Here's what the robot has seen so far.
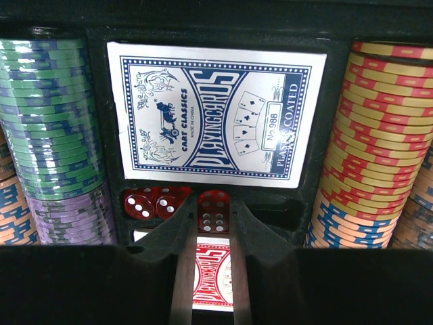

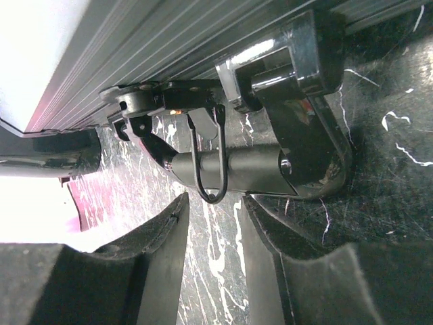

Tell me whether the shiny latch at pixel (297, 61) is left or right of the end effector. right
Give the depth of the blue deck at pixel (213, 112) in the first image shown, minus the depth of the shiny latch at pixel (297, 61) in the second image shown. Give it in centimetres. 5 cm
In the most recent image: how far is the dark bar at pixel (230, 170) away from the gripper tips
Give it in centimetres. 3 cm
